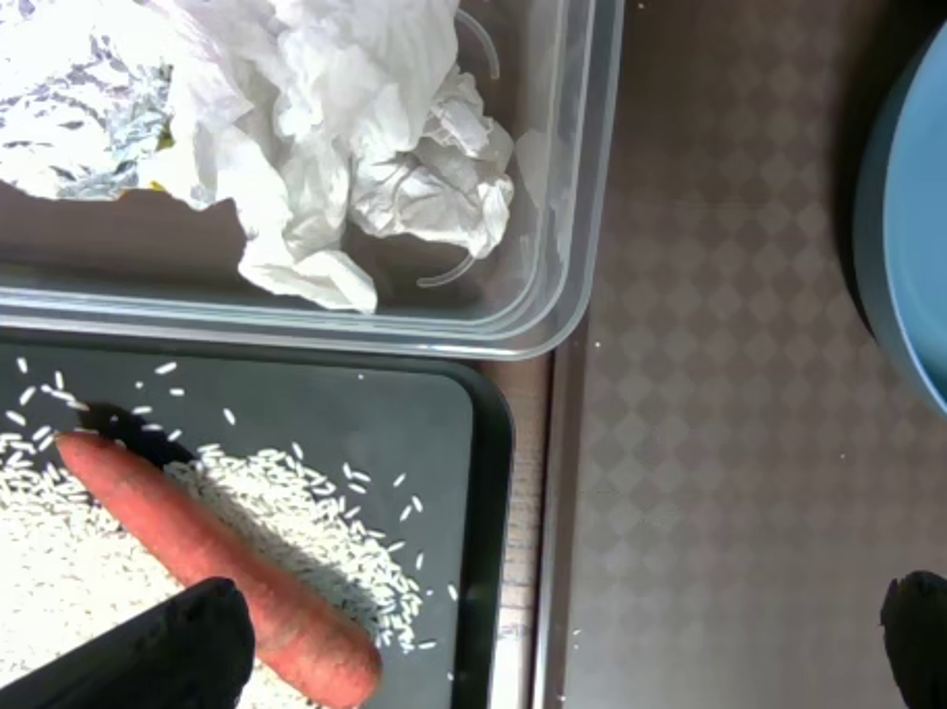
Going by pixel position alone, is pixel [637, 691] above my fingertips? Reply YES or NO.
NO

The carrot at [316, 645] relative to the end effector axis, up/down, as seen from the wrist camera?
down: 10.9 centimetres

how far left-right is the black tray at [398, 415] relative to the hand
left: 6.0 centimetres

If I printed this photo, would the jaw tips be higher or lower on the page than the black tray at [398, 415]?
lower

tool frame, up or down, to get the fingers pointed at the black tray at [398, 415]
down

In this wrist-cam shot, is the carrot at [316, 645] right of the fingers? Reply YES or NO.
NO

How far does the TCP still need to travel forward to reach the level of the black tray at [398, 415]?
around 14.5 centimetres

